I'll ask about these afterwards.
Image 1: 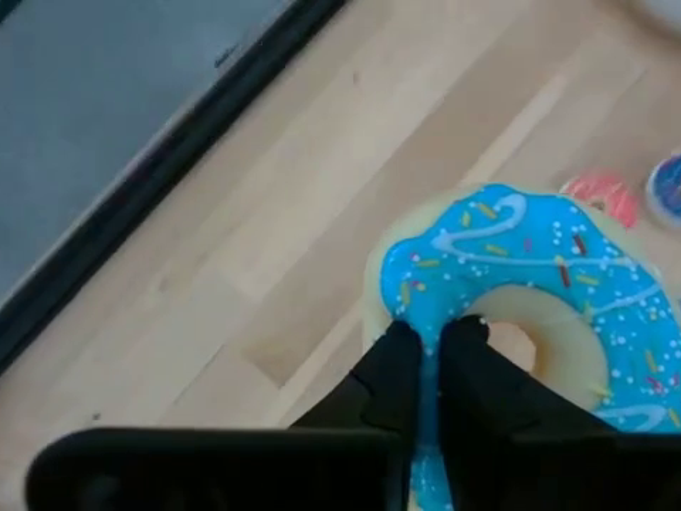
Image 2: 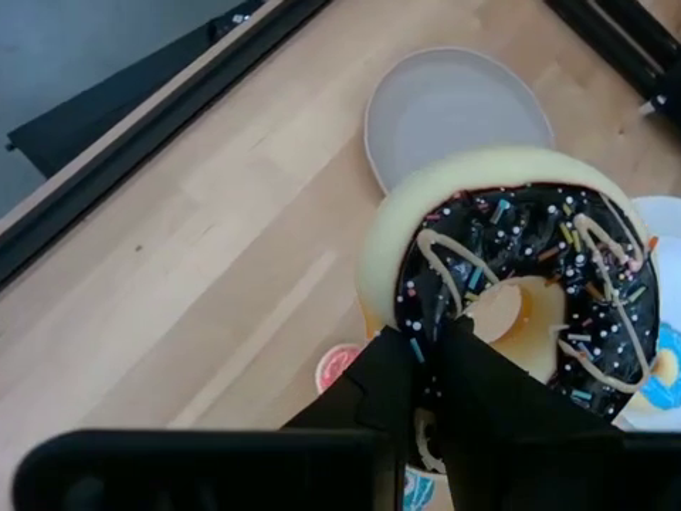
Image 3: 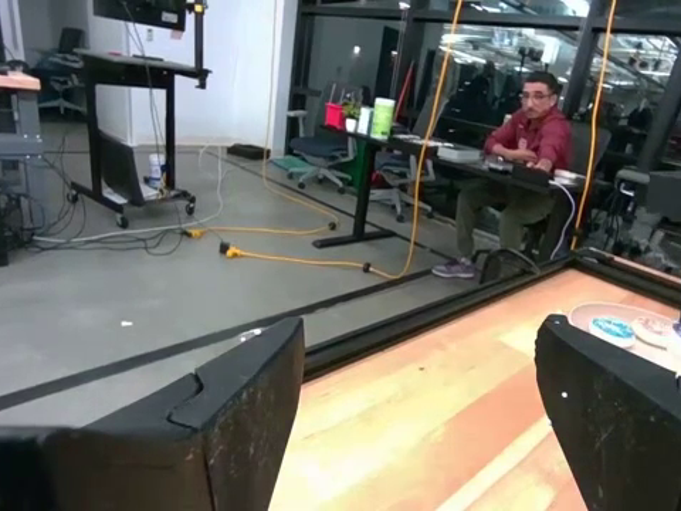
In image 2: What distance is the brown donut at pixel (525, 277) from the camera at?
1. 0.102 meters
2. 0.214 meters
1

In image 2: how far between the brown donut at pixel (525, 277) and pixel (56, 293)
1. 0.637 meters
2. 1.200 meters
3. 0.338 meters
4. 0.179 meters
3

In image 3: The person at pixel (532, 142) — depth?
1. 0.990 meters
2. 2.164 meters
2

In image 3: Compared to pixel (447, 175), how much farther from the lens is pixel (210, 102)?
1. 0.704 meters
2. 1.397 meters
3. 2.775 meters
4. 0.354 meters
2

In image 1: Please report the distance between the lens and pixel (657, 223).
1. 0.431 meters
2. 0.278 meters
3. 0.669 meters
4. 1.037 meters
2

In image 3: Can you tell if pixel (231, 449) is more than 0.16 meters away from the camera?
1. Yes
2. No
2

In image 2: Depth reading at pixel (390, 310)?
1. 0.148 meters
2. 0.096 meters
2

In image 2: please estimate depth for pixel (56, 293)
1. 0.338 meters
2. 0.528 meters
1

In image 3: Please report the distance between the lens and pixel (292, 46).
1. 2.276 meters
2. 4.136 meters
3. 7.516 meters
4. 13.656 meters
2

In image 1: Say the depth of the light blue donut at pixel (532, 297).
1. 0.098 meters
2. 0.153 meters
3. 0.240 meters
1

